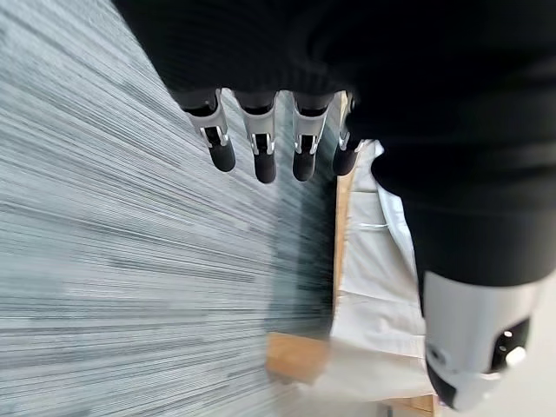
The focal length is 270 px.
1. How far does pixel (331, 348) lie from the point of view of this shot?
~92.5 cm
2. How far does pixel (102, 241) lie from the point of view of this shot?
~61.6 cm
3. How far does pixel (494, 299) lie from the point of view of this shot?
~7.3 cm
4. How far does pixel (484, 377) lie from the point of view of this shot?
~8.4 cm
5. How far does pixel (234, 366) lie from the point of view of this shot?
~92.1 cm
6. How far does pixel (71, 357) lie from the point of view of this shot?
~55.4 cm
